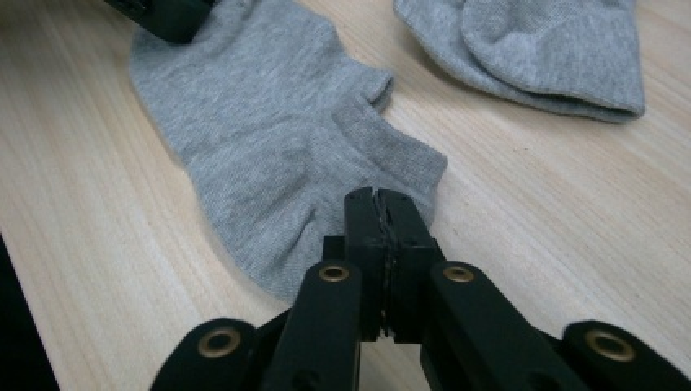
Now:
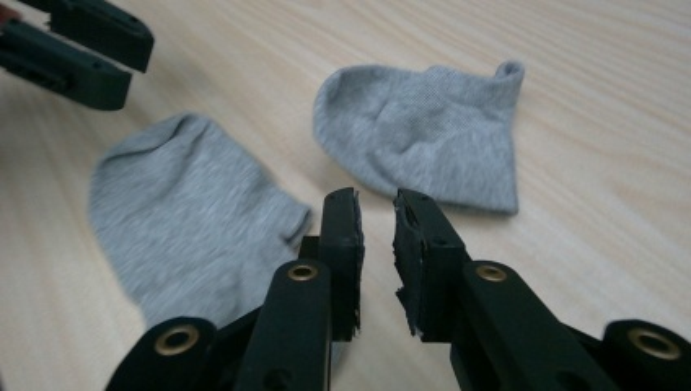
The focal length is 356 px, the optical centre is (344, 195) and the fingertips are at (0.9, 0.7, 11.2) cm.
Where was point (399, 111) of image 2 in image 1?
out of view
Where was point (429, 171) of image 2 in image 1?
[531, 62]
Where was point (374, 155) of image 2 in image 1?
[464, 39]
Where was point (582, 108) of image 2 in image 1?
out of view
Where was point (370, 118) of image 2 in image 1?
[453, 5]
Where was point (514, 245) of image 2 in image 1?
[633, 154]
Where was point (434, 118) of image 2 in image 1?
[537, 1]
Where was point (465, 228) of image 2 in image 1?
[570, 133]
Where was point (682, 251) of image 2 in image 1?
out of view
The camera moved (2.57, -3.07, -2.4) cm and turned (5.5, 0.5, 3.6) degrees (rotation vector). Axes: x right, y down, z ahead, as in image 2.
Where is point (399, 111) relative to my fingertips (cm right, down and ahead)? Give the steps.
Same point in image 1: out of view, so can't triangulate
Depth by eye ≈ 16.4 cm
Right of the camera = (x - centre x) × depth / focal length = (399 - 344) × 16.4 / 356 = 2.5 cm
Down from the camera = (y - centre y) × depth / focal length = (111 - 195) × 16.4 / 356 = -3.9 cm
Offset = (right, down, depth) - fingertips = (2.5, -3.9, 16.4) - (0.9, 0.7, 11.2) = (1.6, -4.6, 5.2) cm
Would closing now pinch that exact spot? no
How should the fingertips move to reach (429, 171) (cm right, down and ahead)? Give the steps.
Same point in image 1: (531, 62)
Lens distortion: small
Without the rotation = (531, 62) rotated by (-5.5, -0.5, -3.6) degrees = (514, 89)
Disparity in x = 514 - 429 = 85 px
Pixels from centre = 514 - 344 = 170 px
Depth = (focal length × move right - pixels from centre × move ahead) / disparity = (356 × 2.57 - 170 × (-2.4)) / 85 = (914.92 - (-408)) / 85 = 1322.92 / 85 = 15.6 cm
Right of the camera = (x - centre x) × depth / focal length = (429 - 344) × 15.6 / 356 = 3.7 cm
Down from the camera = (y - centre y) × depth / focal length = (171 - 195) × 15.6 / 356 = -1.1 cm
Offset = (right, down, depth) - fingertips = (3.7, -1.1, 15.6) - (0.9, 0.7, 11.2) = (2.8, -1.8, 4.4) cm
Would closing now pinch that exact spot? no
